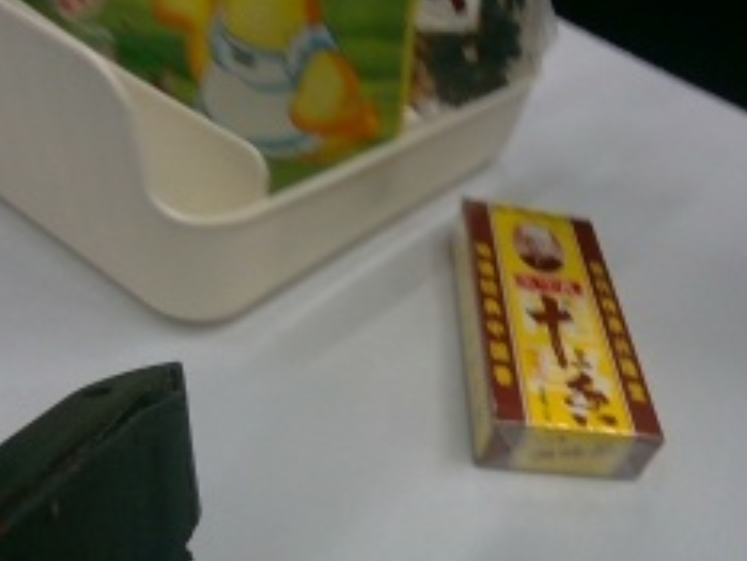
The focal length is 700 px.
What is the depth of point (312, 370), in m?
0.236
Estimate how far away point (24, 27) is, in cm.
17.0
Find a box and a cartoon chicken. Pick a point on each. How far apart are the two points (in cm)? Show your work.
Box: pixel (562, 402), depth ≈ 22.2 cm
Cartoon chicken: pixel (274, 72), depth ≈ 22.4 cm
Offset across the image ≈ 14.1 cm
Depth offset = 22.4 - 22.2 = 0.2 cm
Distance = √(offset across the image² + depth offset²) = √(14.1² + 0.2²) = 14.1 cm
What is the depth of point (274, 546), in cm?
19.0
